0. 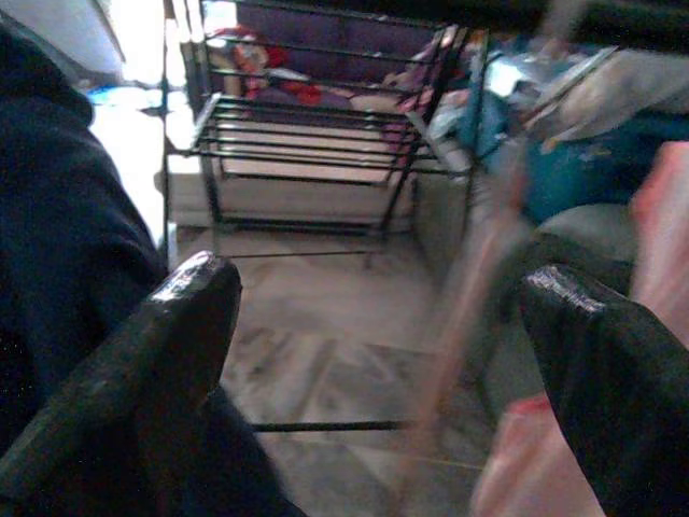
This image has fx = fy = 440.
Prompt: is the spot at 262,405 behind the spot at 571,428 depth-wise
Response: Yes

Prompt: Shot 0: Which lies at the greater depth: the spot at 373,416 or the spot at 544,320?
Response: The spot at 373,416

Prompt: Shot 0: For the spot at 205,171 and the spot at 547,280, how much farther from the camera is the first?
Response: Roughly 1.134 m

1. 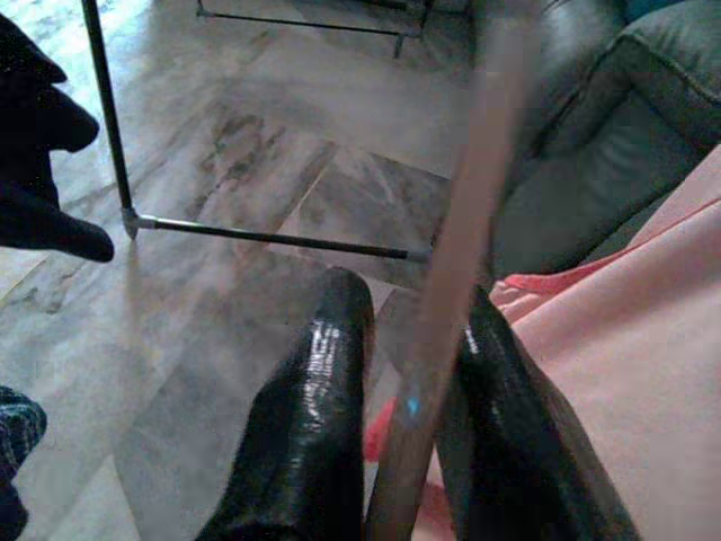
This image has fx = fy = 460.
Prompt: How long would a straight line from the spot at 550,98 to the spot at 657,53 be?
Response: Roughly 0.162 m

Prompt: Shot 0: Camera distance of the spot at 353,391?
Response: Roughly 0.989 m

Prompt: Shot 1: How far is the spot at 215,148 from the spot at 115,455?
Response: Roughly 0.583 m

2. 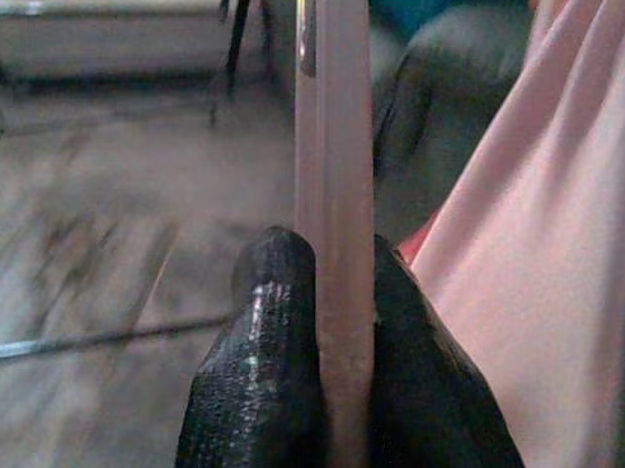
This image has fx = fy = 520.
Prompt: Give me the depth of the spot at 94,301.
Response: Roughly 0.871 m

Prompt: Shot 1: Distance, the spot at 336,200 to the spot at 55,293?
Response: Roughly 0.520 m

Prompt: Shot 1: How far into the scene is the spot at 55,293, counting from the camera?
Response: Roughly 0.763 m

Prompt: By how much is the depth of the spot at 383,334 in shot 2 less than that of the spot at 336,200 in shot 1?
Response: 0.861 m

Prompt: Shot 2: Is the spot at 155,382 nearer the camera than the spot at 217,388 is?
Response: No

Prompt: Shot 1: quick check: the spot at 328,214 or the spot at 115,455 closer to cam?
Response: The spot at 115,455

